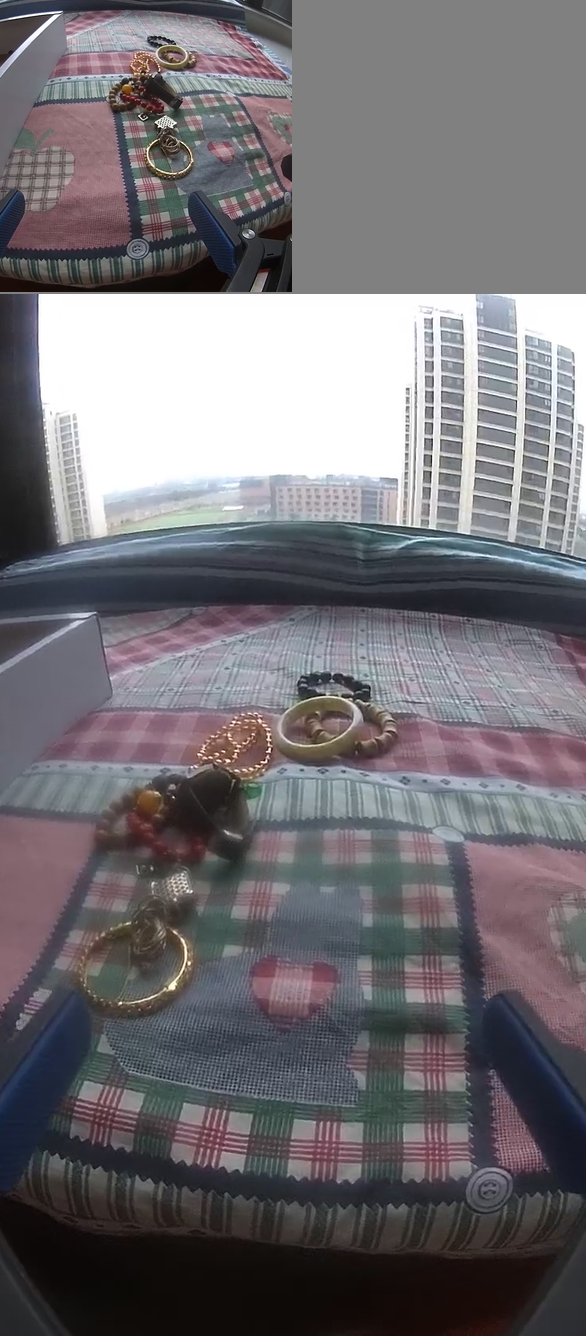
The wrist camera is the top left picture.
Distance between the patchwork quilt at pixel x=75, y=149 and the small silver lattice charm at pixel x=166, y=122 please 13.6 centimetres
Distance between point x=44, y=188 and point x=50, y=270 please 9.9 centimetres
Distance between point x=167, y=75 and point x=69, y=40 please 28.3 centimetres
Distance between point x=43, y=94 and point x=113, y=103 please 13.0 centimetres
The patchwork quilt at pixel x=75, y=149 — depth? 25.1 centimetres
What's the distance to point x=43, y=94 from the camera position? 30.0 centimetres
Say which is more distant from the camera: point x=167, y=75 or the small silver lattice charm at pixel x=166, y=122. point x=167, y=75
